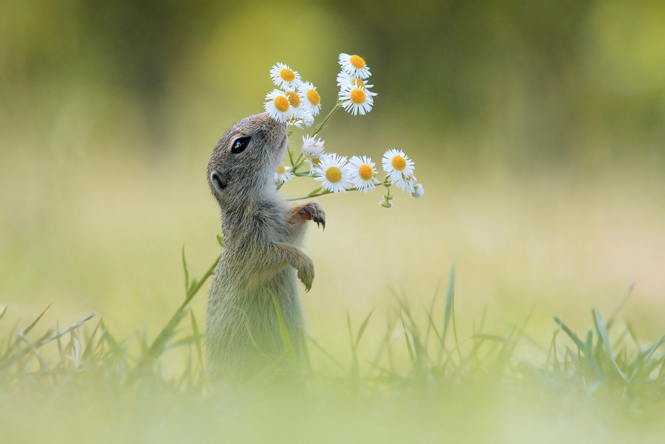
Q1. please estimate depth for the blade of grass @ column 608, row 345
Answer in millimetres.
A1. The blade of grass @ column 608, row 345 is at a depth of 529 mm.

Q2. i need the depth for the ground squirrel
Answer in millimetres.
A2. In camera coordinates, the ground squirrel has a depth of 585 mm.

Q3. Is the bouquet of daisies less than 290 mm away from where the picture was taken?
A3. No.

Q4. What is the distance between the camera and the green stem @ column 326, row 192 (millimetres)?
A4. Seen from the camera, the green stem @ column 326, row 192 lies at a depth of 560 mm.

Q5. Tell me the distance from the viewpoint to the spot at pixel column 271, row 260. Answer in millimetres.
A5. The spot at pixel column 271, row 260 has a depth from the camera of 578 mm.

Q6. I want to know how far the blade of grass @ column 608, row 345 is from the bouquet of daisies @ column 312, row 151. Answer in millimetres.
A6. As the crow flies, the blade of grass @ column 608, row 345 to the bouquet of daisies @ column 312, row 151 is 200 mm.

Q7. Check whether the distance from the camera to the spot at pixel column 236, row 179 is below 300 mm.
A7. No.

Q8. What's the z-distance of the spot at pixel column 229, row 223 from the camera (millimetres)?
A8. From the lens, the spot at pixel column 229, row 223 is about 616 mm away.

